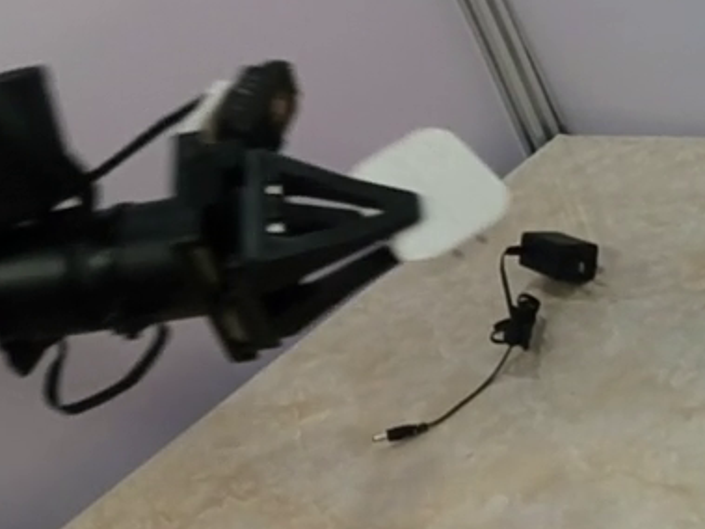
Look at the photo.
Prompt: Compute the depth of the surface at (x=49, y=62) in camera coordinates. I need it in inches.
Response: 28.1in.

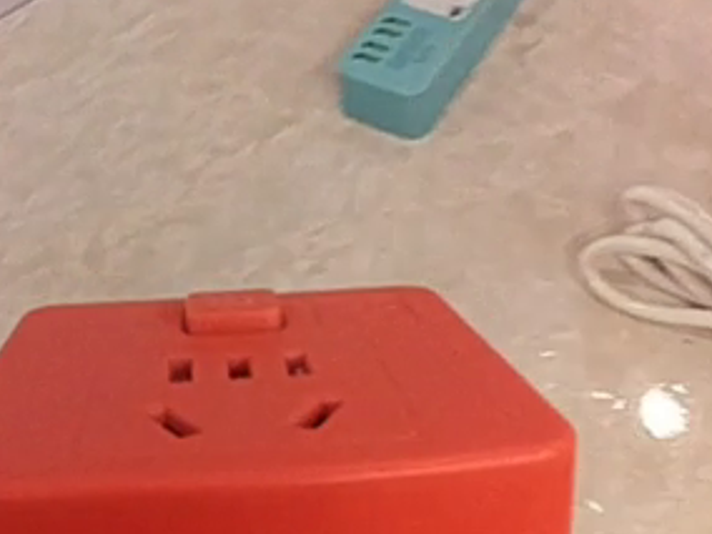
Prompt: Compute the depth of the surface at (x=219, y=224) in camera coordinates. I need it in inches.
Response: 16.2in.

